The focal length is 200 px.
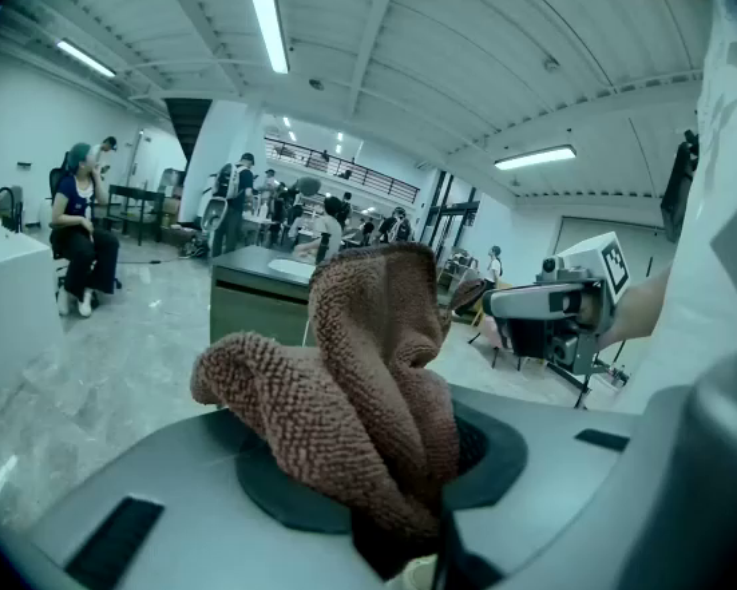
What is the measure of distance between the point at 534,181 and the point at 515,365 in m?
3.169

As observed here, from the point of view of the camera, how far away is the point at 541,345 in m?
0.193

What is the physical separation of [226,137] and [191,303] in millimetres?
2867

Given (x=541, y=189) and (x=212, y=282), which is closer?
(x=212, y=282)

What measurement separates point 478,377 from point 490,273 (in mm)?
2078

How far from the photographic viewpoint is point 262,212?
287.8 cm

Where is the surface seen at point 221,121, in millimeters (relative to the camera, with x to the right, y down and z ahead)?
(-2518, -2866, 2277)

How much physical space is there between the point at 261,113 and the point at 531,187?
16.804 feet

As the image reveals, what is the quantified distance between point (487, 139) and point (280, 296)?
10.847 feet

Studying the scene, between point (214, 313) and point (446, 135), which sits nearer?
point (214, 313)

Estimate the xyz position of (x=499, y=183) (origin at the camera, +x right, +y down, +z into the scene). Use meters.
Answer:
(2.761, -2.322, 3.433)

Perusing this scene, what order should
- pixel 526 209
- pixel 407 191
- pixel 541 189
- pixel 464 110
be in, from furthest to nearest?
pixel 407 191 → pixel 526 209 → pixel 541 189 → pixel 464 110

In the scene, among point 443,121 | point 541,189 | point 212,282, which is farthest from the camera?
point 541,189

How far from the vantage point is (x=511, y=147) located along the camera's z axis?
2.047 m

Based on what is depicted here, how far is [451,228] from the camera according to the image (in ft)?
16.232

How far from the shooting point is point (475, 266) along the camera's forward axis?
429.7 centimetres

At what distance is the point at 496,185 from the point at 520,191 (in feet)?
1.768

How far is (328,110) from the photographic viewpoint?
2604 millimetres

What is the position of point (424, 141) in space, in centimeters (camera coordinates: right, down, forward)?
(96.8, -268.1, 289.8)

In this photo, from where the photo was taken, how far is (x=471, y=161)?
294.8 centimetres

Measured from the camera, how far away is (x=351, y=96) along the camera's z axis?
205.7 centimetres

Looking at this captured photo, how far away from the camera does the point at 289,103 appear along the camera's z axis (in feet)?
8.264

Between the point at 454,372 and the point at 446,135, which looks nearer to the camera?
the point at 454,372
